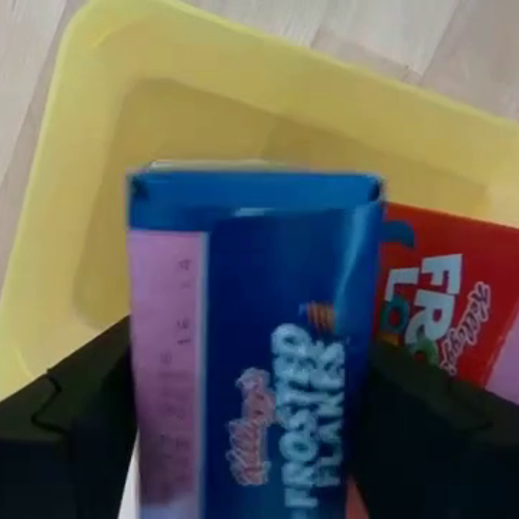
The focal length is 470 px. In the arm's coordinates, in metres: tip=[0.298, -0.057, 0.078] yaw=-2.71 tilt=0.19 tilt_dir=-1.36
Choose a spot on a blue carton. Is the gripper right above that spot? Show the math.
Blue carton: at (254, 332)
Spot straight below the gripper: (237, 337)
Offset right in the picture ≈ -0.002 m
Offset up in the picture ≈ 0.014 m
Picture right, in the arm's axes = (cos(yaw), sin(yaw)) = (cos(-2.71), sin(-2.71)) = (-0.908, -0.418)
Picture up, in the arm's axes = (-sin(yaw), cos(yaw)) = (0.418, -0.908)
Move = offset right * picture right + offset up * picture up = -0.002 * (-0.908, -0.418) + 0.014 * (0.418, -0.908) = (0.008, -0.012) m
Target = tip + move = (0.298, -0.057) + (0.008, -0.012) = (0.306, -0.069) m
Distance to move = sqrt(0.008^2 + (-0.012)^2) = 0.014 m
Lined up (within 0.02 m)? 0.014 < 0.02, so yes
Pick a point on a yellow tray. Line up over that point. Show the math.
Yellow tray: at (165, 130)
Spot straight below the gripper: (237, 337)
Offset right in the picture ≈ -0.017 m
Offset up in the picture ≈ 0.055 m
Picture right, in the arm's axes = (cos(yaw), sin(yaw)) = (cos(-2.71), sin(-2.71)) = (-0.908, -0.418)
Picture up, in the arm's axes = (-sin(yaw), cos(yaw)) = (0.418, -0.908)
Move = offset right * picture right + offset up * picture up = -0.017 * (-0.908, -0.418) + 0.055 * (0.418, -0.908) = (0.038, -0.043) m
Target = tip + move = (0.298, -0.057) + (0.038, -0.043) = (0.336, -0.100) m
Distance to move = sqrt(0.038^2 + (-0.043)^2) = 0.057 m
Lined up to begin with (within 0.02 m)? 0.057 >= 0.02, so no
